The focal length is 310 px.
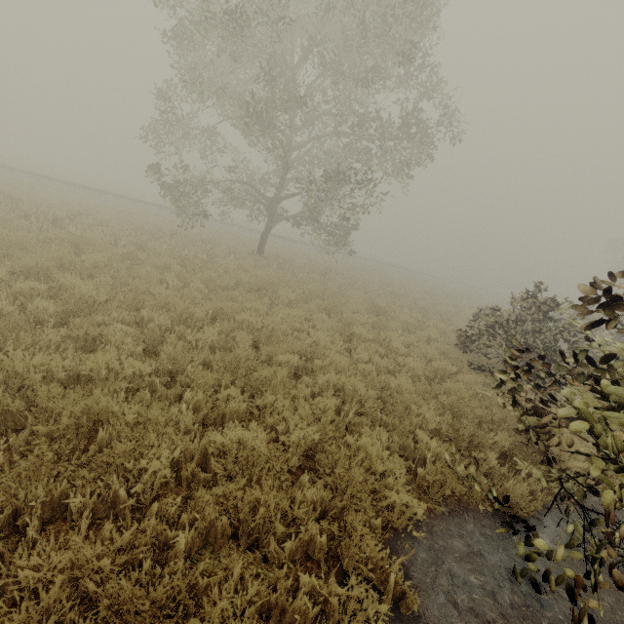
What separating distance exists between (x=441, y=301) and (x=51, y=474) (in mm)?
23935

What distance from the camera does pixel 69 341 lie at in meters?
4.91

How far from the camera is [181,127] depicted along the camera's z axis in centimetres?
1742

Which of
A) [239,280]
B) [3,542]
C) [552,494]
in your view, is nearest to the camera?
[3,542]

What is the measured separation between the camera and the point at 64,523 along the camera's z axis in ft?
8.99

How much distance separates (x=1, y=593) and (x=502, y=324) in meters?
10.1

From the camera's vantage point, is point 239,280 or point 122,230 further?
point 122,230

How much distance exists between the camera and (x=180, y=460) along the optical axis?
136 inches

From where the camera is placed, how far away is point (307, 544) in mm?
3023

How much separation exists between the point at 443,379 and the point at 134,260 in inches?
394

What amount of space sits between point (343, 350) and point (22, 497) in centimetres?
634

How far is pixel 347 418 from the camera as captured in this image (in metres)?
5.06

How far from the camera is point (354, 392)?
5.54 metres

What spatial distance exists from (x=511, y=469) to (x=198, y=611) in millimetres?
5079

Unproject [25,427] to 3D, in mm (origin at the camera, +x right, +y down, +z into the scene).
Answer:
(-3241, 1308, 3533)

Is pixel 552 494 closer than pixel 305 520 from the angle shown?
No

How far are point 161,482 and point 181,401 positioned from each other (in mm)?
1316

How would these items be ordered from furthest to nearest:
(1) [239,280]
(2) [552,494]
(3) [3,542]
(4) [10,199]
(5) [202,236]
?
(5) [202,236] > (4) [10,199] > (1) [239,280] > (2) [552,494] > (3) [3,542]

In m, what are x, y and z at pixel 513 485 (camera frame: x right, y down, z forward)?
(3.10, 2.67, 4.80)

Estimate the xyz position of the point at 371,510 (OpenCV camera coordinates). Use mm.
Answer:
(646, 2136, 3359)

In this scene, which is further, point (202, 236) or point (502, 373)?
point (202, 236)

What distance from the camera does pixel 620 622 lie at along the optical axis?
11.0ft

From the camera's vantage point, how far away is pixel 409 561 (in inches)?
131
